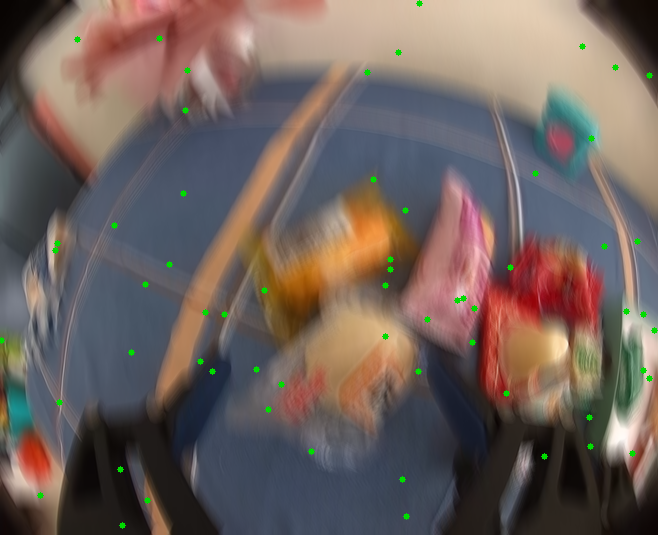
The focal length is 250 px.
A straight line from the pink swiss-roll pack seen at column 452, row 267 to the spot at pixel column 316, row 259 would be 7 centimetres long.
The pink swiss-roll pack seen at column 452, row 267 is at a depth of 12 centimetres.
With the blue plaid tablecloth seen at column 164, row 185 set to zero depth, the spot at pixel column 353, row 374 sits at -13 centimetres.
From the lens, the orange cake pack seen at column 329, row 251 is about 13 centimetres away.
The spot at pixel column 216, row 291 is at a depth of 18 centimetres.
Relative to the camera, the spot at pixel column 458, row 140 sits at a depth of 21 centimetres.
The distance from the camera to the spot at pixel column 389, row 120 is 23 centimetres.
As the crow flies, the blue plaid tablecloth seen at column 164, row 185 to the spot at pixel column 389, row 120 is 26 centimetres.
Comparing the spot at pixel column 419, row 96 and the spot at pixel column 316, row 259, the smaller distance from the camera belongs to the spot at pixel column 316, row 259.
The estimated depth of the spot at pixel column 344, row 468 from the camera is 13 centimetres.
